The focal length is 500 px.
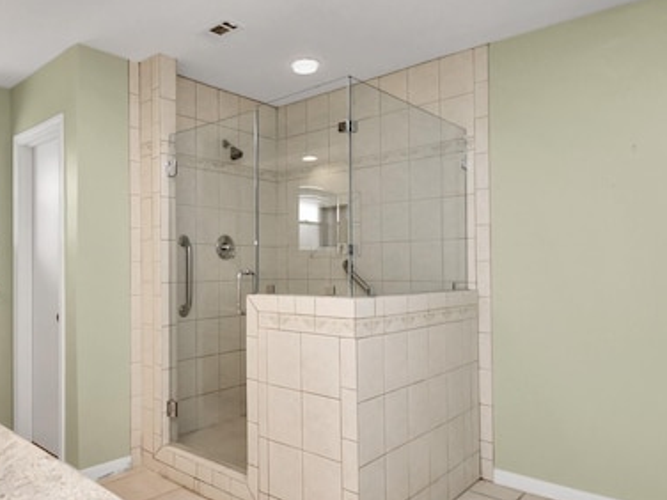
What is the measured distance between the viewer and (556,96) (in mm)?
2694

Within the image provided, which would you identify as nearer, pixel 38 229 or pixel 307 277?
pixel 307 277

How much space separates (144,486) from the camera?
2.53m

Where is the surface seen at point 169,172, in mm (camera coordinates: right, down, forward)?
(-940, -439, 2740)

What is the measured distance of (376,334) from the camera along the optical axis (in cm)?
209

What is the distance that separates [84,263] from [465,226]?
6.92ft

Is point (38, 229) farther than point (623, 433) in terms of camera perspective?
Yes

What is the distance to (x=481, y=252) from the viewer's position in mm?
2876

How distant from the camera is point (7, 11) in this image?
2.16 meters

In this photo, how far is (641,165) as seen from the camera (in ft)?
8.19

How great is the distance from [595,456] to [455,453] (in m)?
0.63

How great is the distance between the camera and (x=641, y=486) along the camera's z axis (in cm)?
247

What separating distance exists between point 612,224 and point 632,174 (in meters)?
0.24

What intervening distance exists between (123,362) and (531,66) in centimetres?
271

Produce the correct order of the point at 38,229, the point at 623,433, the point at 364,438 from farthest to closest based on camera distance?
the point at 38,229
the point at 623,433
the point at 364,438

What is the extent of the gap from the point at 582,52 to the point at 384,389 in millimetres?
1893

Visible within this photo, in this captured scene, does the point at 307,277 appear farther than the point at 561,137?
No

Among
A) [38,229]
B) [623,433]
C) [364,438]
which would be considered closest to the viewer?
[364,438]

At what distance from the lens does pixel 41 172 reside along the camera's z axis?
302 centimetres

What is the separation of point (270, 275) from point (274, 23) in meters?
1.27

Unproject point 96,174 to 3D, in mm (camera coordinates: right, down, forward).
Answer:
(-1319, -419, 2617)

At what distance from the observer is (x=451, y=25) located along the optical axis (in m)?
2.65

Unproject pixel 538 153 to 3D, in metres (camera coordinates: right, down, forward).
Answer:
(1.01, -0.49, 2.73)
